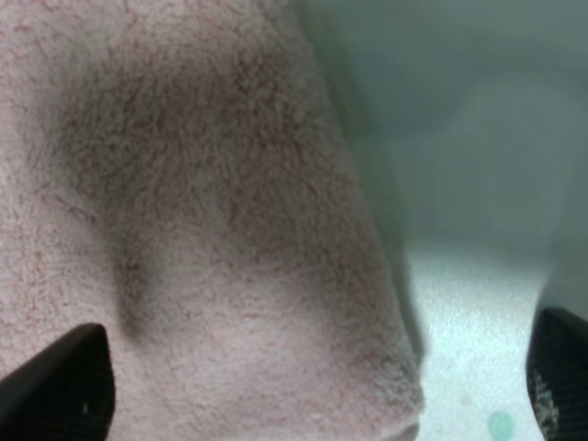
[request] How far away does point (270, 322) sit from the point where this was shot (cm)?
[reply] about 12.4 centimetres
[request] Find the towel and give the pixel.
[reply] (212, 239)
